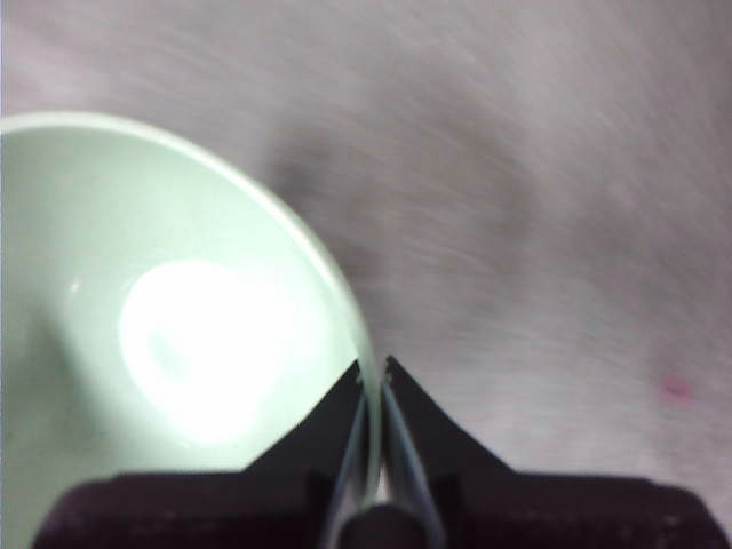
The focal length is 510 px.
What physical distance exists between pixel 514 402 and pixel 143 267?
14.1 cm

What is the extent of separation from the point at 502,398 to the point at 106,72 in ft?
0.94

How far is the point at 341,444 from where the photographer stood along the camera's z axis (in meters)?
0.09

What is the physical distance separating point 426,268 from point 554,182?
0.06 meters

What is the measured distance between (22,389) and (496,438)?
16.1cm

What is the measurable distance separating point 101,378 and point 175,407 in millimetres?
25

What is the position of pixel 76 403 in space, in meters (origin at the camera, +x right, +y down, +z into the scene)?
(-0.092, 0.040, 0.160)

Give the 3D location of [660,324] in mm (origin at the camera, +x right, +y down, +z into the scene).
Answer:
(102, 18, 185)

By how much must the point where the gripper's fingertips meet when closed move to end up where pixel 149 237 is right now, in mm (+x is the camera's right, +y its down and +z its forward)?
(-67, -36, 20)

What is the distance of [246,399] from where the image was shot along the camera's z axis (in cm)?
16.4

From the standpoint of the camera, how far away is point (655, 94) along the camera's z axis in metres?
0.19

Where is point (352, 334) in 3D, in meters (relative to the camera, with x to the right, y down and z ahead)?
(-0.005, 0.015, 0.125)

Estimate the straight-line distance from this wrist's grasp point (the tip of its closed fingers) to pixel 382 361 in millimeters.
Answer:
86

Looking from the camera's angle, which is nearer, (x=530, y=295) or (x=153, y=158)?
(x=153, y=158)

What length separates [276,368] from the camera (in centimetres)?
16.0

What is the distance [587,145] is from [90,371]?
193mm

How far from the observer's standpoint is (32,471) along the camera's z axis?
0.15 meters

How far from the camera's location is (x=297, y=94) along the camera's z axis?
0.25 m

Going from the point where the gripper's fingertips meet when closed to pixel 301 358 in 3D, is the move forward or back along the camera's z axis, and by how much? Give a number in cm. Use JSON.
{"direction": "forward", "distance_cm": 2.1}

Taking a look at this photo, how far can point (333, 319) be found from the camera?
0.14m

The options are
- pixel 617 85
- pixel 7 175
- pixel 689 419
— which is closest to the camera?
pixel 7 175

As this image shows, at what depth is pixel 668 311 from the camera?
0.18m

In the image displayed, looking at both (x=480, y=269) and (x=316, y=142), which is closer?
(x=480, y=269)

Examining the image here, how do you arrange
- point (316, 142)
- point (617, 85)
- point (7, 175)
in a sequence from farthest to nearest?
point (316, 142) → point (617, 85) → point (7, 175)

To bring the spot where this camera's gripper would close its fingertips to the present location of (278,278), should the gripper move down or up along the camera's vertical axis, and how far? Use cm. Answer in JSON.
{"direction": "up", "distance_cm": 2.4}

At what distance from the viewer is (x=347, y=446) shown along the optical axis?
0.09 metres
